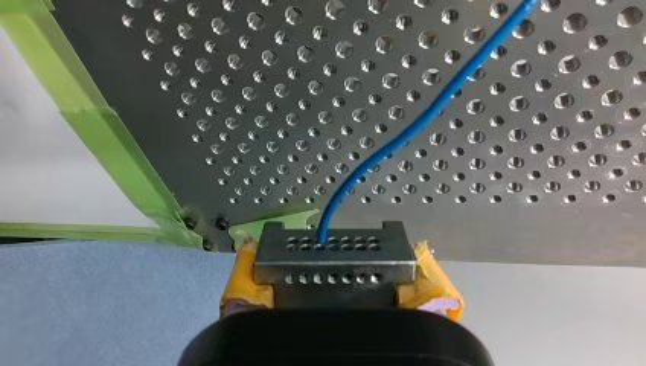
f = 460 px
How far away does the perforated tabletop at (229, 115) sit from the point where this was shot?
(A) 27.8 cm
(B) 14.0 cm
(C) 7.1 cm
A
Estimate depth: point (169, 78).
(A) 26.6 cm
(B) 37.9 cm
A
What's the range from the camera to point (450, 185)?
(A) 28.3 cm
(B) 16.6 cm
A
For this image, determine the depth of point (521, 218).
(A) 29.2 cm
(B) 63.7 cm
A
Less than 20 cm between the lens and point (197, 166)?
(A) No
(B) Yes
A
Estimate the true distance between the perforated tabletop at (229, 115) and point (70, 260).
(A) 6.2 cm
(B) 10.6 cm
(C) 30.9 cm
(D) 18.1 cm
C
